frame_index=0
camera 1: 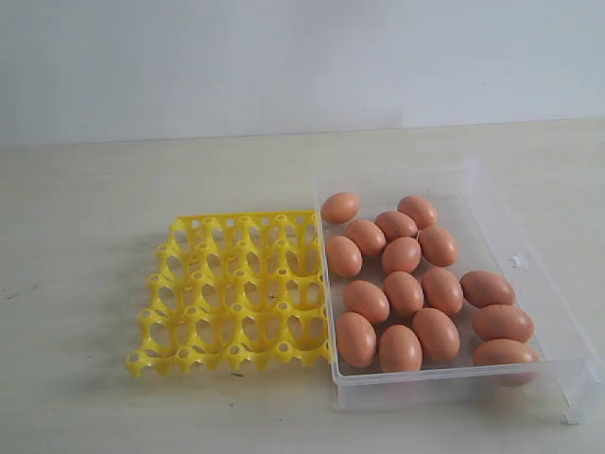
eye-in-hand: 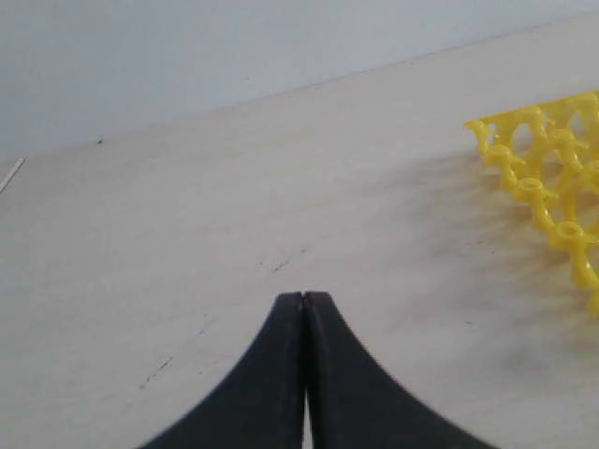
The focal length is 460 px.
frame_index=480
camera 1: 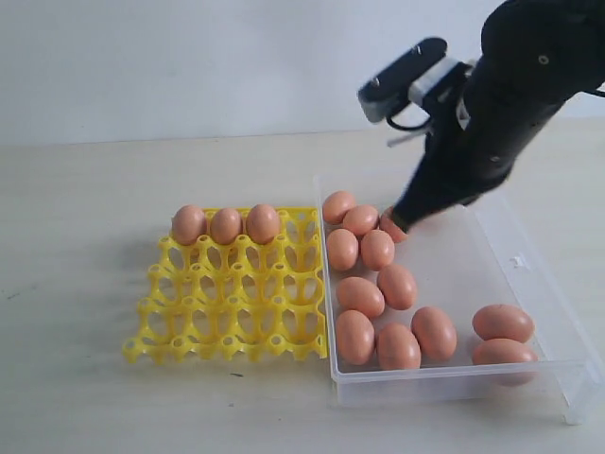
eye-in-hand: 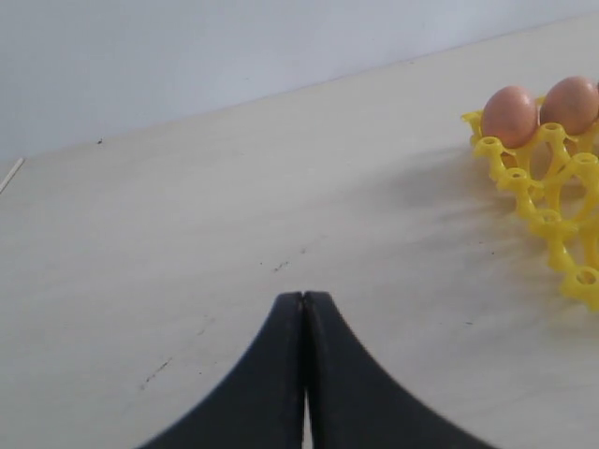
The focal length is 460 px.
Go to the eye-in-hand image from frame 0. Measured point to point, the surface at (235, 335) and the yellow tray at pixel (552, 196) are 25 cm apart.
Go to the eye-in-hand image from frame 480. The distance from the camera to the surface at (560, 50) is 60 cm.
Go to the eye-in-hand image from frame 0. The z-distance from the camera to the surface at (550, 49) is 59 cm.
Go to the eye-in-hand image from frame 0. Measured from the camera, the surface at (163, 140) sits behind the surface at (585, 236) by 33 cm.
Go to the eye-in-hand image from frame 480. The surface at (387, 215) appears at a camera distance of 39 cm.
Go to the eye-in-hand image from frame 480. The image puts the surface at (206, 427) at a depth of 6 cm.
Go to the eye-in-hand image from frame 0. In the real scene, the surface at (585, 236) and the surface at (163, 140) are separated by 50 cm, point to point.
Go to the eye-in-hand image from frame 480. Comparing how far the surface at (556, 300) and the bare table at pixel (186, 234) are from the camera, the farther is the bare table at pixel (186, 234).
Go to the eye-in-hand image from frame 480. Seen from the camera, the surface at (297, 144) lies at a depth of 53 cm.
